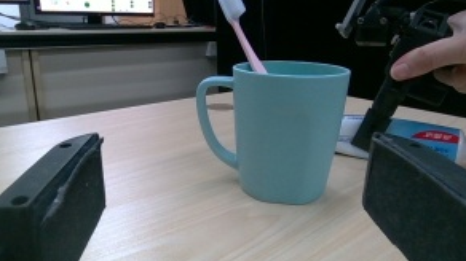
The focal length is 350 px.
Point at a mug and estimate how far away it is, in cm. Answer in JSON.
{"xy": [292, 131], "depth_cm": 24.2}
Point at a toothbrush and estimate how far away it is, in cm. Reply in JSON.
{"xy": [248, 46], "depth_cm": 29.4}
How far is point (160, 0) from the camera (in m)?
2.27
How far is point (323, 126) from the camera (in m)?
0.24
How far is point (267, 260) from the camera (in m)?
0.20
